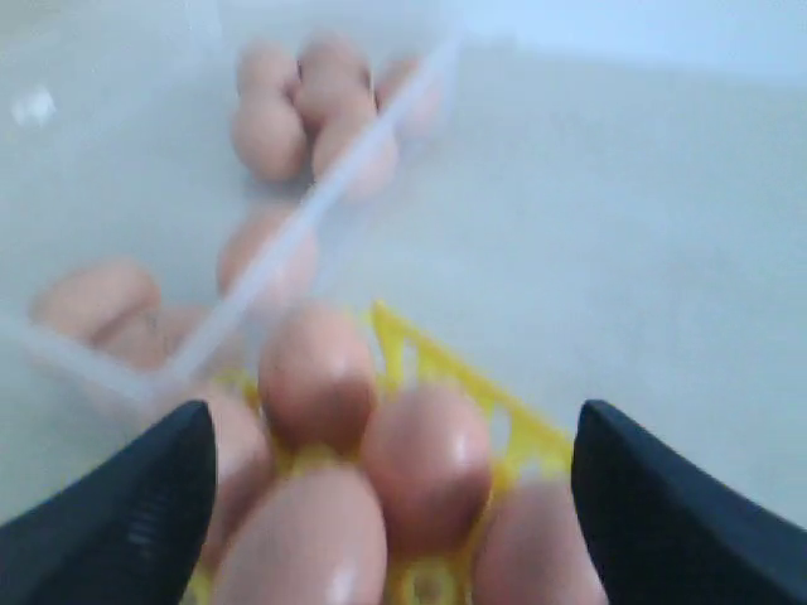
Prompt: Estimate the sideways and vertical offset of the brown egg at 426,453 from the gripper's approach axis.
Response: right: 0.3in, down: 1.4in

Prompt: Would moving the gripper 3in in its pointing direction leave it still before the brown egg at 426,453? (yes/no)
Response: no

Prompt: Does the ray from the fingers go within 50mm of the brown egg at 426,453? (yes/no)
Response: yes

